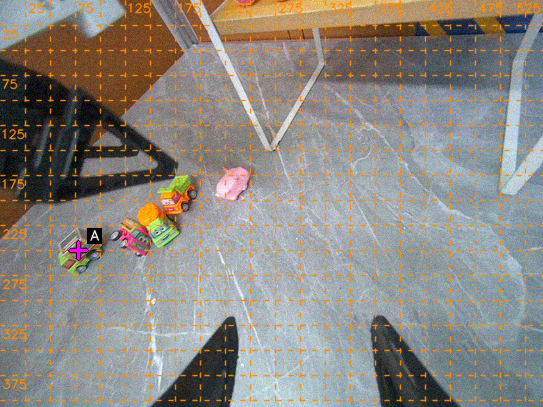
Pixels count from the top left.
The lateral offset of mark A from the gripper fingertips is 29.8 centimetres left.
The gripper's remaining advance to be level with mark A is 18.4 centimetres.
